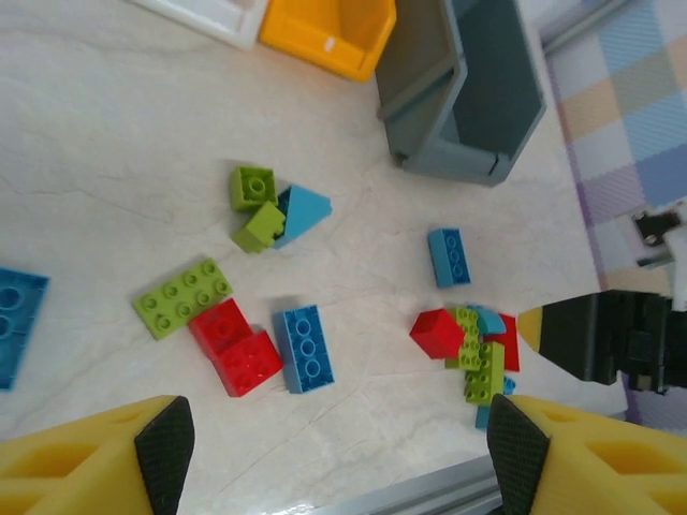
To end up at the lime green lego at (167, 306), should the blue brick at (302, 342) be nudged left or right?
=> left
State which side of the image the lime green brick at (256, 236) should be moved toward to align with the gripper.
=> right
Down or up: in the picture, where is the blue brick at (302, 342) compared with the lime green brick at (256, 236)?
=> down
